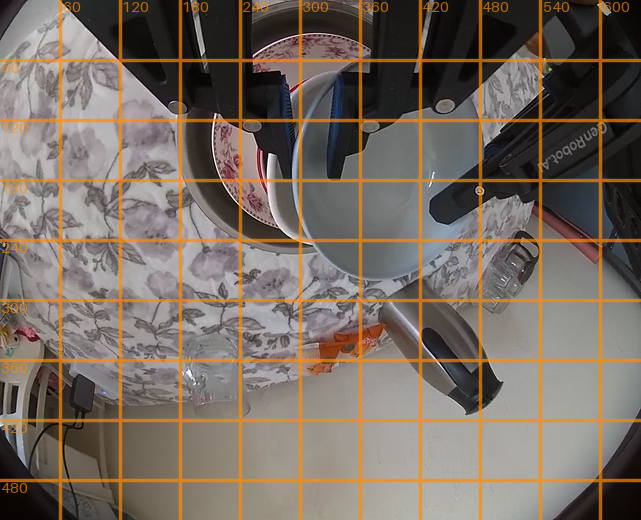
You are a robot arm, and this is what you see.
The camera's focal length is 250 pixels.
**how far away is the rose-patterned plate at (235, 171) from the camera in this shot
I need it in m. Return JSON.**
{"value_m": 0.193}

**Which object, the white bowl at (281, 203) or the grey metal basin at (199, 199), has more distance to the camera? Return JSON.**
{"value": "grey metal basin"}

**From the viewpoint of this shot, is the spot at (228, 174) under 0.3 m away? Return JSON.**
{"value": true}

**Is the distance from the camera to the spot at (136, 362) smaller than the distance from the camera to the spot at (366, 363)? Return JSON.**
{"value": true}

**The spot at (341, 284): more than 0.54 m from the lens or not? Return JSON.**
{"value": false}

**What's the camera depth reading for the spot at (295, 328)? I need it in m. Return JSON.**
{"value_m": 0.361}

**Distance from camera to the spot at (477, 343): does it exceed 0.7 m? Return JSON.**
{"value": false}

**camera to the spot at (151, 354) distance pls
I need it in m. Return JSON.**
{"value_m": 0.303}

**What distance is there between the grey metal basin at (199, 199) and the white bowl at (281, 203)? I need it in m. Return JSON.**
{"value_m": 0.083}

